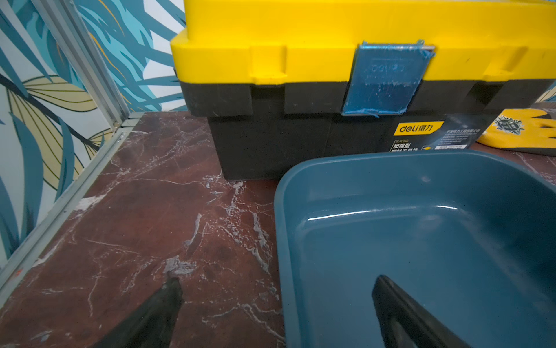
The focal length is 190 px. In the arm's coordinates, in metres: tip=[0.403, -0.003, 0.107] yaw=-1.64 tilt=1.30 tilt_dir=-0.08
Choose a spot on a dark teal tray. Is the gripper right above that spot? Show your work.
Dark teal tray: pixel (443, 220)
Going straight down, the gripper lands at: (271, 329)
Gap right in the picture ≈ 0.194 m
Gap up in the picture ≈ 0.094 m
Picture right, in the arm's axes = (cos(yaw), sin(yaw)) = (cos(-1.64), sin(-1.64)) = (-0.069, -0.998)
Picture up, in the arm's axes = (-sin(yaw), cos(yaw)) = (0.998, -0.069)
Move = gap right × picture right + gap up × picture up = 0.194 × (-0.069, -0.998) + 0.094 × (0.998, -0.069) = (0.080, -0.200) m
New position = tip + move = (0.403, -0.003) + (0.080, -0.200) = (0.483, -0.203) m
Length of the move = √(0.080² + (-0.200)²) = 0.215 m
Lined up (within 0.02 m)? 0.215 ≥ 0.02, so no
